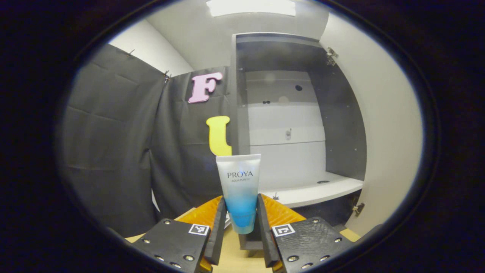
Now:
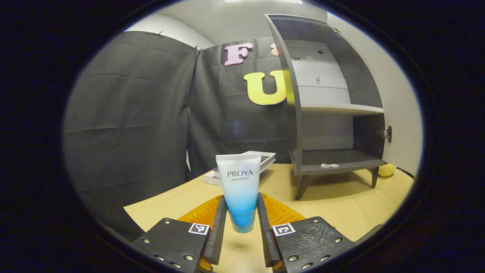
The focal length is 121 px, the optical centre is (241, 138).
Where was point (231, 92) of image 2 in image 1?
[191, 140]
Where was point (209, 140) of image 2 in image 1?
[174, 189]
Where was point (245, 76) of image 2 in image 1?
[208, 121]
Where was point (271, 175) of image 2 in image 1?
[230, 234]
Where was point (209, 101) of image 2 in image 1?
[170, 148]
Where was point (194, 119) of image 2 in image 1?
[157, 165]
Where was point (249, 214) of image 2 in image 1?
moved
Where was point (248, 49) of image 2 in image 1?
[217, 81]
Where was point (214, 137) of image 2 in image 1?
[176, 186]
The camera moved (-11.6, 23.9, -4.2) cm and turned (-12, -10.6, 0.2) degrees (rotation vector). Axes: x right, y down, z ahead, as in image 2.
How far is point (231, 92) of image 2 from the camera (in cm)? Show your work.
Same point in image 1: (191, 140)
Lens distortion: too large to triangulate
Estimated depth ≈ 85.9 cm
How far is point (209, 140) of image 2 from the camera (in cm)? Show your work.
Same point in image 1: (174, 189)
Lens distortion: too large to triangulate
Estimated depth ≈ 92.5 cm
